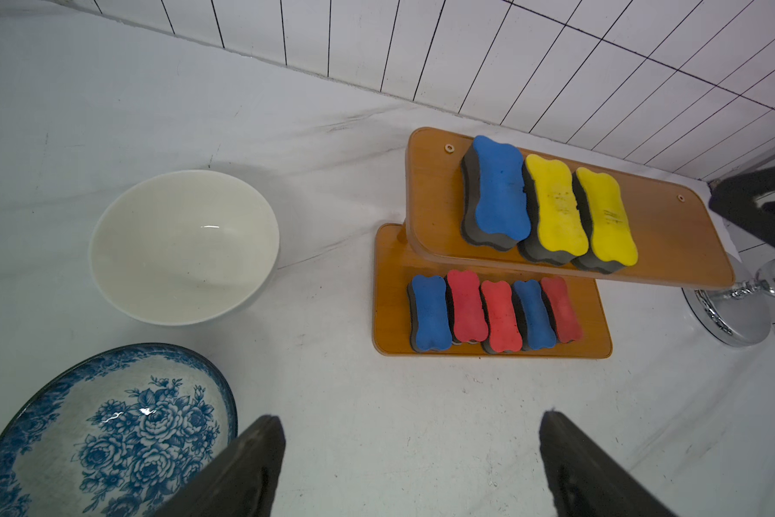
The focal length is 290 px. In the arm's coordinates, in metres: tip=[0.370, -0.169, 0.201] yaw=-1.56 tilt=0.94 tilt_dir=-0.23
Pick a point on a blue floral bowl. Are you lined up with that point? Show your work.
Blue floral bowl: at (105, 430)
Spot straight below the gripper: (339, 411)
Error right in the picture ≈ -0.159 m
Error up in the picture ≈ -0.009 m
Picture right, in the arm's axes = (cos(yaw), sin(yaw)) = (cos(-1.56), sin(-1.56)) = (0.011, -1.000)
Picture up, in the arm's axes = (-sin(yaw), cos(yaw)) = (1.000, 0.011)
Move = error right × picture right + error up × picture up = -0.159 × (0.011, -1.000) + (-0.009) × (1.000, 0.011) = (-0.011, 0.159) m
Goal = tip + move = (0.370, -0.169) + (-0.011, 0.159) = (0.359, -0.010) m
Distance to move = √((-0.011)² + 0.159²) = 0.159 m
Lined up (within 0.02 m)? 0.159 ≥ 0.02, so no
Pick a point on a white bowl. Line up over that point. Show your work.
White bowl: at (185, 247)
Spot straight below the gripper: (339, 411)
Error right in the picture ≈ -0.150 m
Error up in the picture ≈ 0.128 m
Picture right, in the arm's axes = (cos(yaw), sin(yaw)) = (cos(-1.56), sin(-1.56)) = (0.011, -1.000)
Picture up, in the arm's axes = (-sin(yaw), cos(yaw)) = (1.000, 0.011)
Move = error right × picture right + error up × picture up = -0.150 × (0.011, -1.000) + 0.128 × (1.000, 0.011) = (0.126, 0.151) m
Goal = tip + move = (0.370, -0.169) + (0.126, 0.151) = (0.496, -0.018) m
Distance to move = √(0.126² + 0.151²) = 0.197 m
Lined up before the move (within 0.02 m)? 0.197 ≥ 0.02, so no
